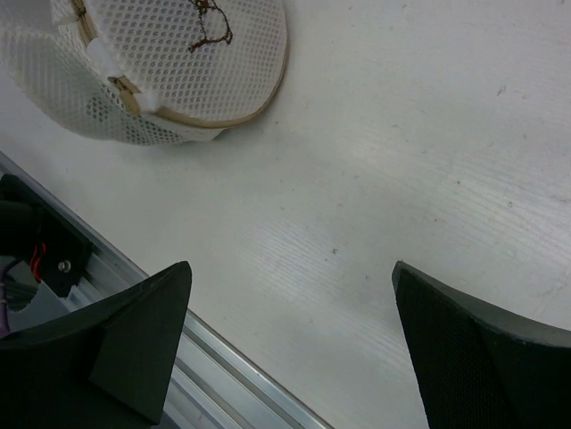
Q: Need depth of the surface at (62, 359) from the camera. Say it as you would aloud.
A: seven centimetres
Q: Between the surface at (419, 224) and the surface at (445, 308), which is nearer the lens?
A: the surface at (445, 308)
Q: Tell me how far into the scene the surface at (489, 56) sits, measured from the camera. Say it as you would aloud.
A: twenty-four centimetres
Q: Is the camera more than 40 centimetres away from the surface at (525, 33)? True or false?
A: false
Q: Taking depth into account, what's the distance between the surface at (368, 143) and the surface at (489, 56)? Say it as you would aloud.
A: ten centimetres
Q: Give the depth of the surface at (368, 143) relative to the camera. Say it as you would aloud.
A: twenty-seven centimetres
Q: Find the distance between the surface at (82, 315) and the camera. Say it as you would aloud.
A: nine centimetres
